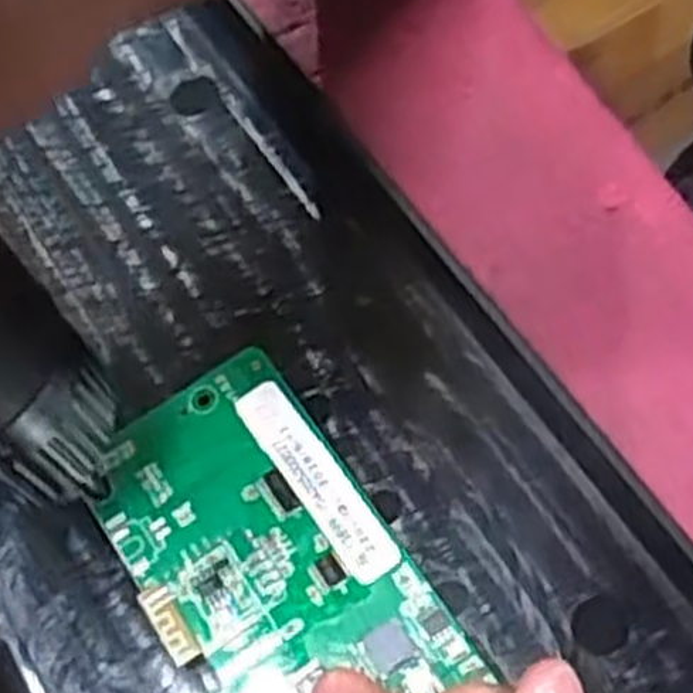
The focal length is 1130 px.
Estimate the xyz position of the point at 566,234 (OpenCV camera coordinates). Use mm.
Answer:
(52, -26, 263)

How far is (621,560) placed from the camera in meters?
0.226

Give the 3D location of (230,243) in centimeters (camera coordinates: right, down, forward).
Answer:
(-2.7, -2.5, 27.1)

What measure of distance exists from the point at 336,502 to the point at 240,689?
4.1cm

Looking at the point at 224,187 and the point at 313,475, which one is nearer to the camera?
the point at 313,475

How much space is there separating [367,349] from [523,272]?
0.041 m

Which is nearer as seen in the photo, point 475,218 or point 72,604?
point 72,604

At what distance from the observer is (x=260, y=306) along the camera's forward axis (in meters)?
0.262

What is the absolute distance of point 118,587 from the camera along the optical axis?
0.235m

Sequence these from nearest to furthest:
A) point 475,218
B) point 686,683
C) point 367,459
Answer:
point 686,683 → point 367,459 → point 475,218

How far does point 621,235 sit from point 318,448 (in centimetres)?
8.7

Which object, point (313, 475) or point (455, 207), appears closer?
point (313, 475)

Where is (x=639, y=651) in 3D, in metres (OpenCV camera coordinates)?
(0.058, 0.060, 0.220)

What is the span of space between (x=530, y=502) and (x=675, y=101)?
933 millimetres

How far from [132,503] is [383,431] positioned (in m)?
0.055

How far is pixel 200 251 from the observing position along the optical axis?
270mm

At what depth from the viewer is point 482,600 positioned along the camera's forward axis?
0.751 ft

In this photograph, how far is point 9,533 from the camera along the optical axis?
0.784 feet

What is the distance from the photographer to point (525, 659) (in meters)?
0.223

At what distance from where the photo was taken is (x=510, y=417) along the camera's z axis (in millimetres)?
239

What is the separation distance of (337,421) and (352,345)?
18 millimetres

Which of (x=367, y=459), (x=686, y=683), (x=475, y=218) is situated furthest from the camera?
(x=475, y=218)

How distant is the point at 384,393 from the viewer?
24.8 centimetres
